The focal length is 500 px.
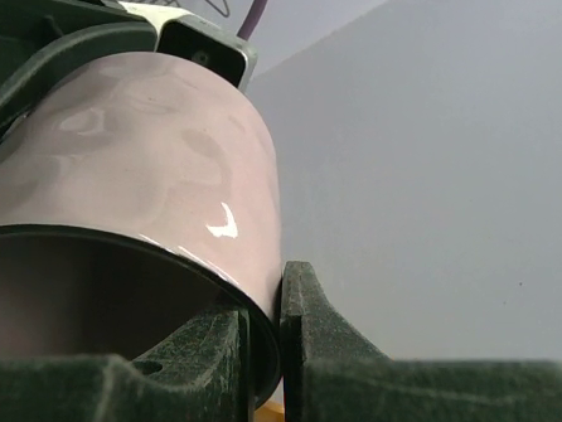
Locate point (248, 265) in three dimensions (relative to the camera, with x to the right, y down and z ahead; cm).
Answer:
(-0.7, 1.2, 11.1)

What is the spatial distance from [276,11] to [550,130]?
502mm

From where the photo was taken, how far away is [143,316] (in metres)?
0.162

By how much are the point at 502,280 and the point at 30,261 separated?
58.6 centimetres

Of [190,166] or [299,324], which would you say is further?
[190,166]

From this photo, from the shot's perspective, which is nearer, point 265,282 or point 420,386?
point 420,386

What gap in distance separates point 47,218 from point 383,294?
63.2 cm

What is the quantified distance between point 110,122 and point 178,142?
1.6cm

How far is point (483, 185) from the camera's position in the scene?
2.211 ft

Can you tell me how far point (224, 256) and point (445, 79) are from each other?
2.475 feet

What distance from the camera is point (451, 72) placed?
0.775m

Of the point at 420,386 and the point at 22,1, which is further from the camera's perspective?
the point at 22,1

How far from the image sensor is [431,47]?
0.815 meters

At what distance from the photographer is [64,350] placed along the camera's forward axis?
0.149m

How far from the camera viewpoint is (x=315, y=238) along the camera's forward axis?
2.569ft

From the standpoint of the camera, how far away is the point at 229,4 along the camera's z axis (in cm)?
85.8

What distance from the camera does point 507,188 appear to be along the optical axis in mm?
656

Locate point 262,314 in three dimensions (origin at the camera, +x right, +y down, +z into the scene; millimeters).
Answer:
(-4, 22, 106)

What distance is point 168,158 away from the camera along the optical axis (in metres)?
0.115

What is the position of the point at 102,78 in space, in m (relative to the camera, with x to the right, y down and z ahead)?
(-0.048, -0.036, 0.135)

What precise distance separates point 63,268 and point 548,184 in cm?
63.0

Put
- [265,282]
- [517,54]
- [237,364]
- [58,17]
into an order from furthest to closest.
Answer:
[517,54], [58,17], [265,282], [237,364]

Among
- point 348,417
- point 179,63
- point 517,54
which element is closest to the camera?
point 348,417
